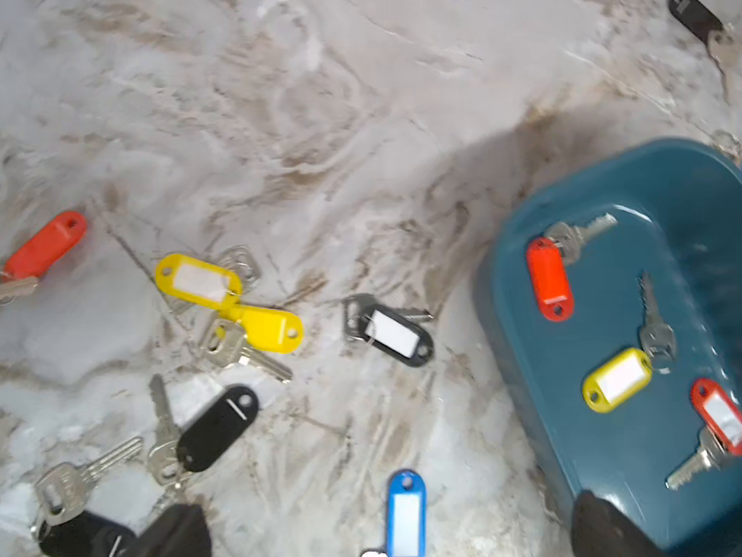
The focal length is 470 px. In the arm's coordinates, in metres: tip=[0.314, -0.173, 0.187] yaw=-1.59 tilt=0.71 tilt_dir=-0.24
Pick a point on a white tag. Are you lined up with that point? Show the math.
White tag: pixel (387, 332)
Going straight down, the gripper lands at: (335, 425)
Error right in the image ≈ 0.029 m
Error up in the image ≈ 0.049 m
Image right, in the arm's axes = (cos(yaw), sin(yaw)) = (cos(-1.59), sin(-1.59)) = (-0.019, -1.000)
Image up, in the arm's axes = (-sin(yaw), cos(yaw)) = (1.000, -0.019)
Move = error right · image right + error up · image up = 0.029 · (-0.019, -1.000) + 0.049 · (1.000, -0.019) = (0.048, -0.030) m
Target = tip + move = (0.314, -0.173) + (0.048, -0.030) = (0.362, -0.203) m
Distance to move = √(0.048² + (-0.030)²) = 0.057 m
Lined up (within 0.02 m)? 0.057 ≥ 0.02, so no
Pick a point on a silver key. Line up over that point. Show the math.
Silver key: pixel (228, 349)
Going straight down, the gripper lands at: (335, 425)
Error right in the image ≈ -0.060 m
Error up in the image ≈ 0.039 m
Image right, in the arm's axes = (cos(yaw), sin(yaw)) = (cos(-1.59), sin(-1.59)) = (-0.019, -1.000)
Image up, in the arm's axes = (-sin(yaw), cos(yaw)) = (1.000, -0.019)
Move = error right · image right + error up · image up = -0.060 · (-0.019, -1.000) + 0.039 · (1.000, -0.019) = (0.040, 0.059) m
Target = tip + move = (0.314, -0.173) + (0.040, 0.059) = (0.354, -0.114) m
Distance to move = √(0.040² + 0.059²) = 0.071 m
Lined up before the move (within 0.02 m)? 0.071 ≥ 0.02, so no
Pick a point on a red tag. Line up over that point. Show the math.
Red tag: pixel (50, 244)
Going straight down, the gripper lands at: (335, 425)
Error right in the image ≈ -0.154 m
Error up in the image ≈ 0.092 m
Image right, in the arm's axes = (cos(yaw), sin(yaw)) = (cos(-1.59), sin(-1.59)) = (-0.019, -1.000)
Image up, in the arm's axes = (-sin(yaw), cos(yaw)) = (1.000, -0.019)
Move = error right · image right + error up · image up = -0.154 · (-0.019, -1.000) + 0.092 · (1.000, -0.019) = (0.095, 0.152) m
Target = tip + move = (0.314, -0.173) + (0.095, 0.152) = (0.409, -0.021) m
Distance to move = √(0.095² + 0.152²) = 0.179 m
Lined up before the move (within 0.02 m)? 0.179 ≥ 0.02, so no
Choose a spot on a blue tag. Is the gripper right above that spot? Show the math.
Blue tag: pixel (406, 516)
Going straight down, the gripper lands at: (335, 425)
Error right in the image ≈ 0.040 m
Error up in the image ≈ -0.044 m
Image right, in the arm's axes = (cos(yaw), sin(yaw)) = (cos(-1.59), sin(-1.59)) = (-0.019, -1.000)
Image up, in the arm's axes = (-sin(yaw), cos(yaw)) = (1.000, -0.019)
Move = error right · image right + error up · image up = 0.040 · (-0.019, -1.000) + (-0.044) · (1.000, -0.019) = (-0.045, -0.039) m
Target = tip + move = (0.314, -0.173) + (-0.045, -0.039) = (0.269, -0.212) m
Distance to move = √((-0.045)² + (-0.039)²) = 0.060 m
Lined up (within 0.02 m)? 0.060 ≥ 0.02, so no
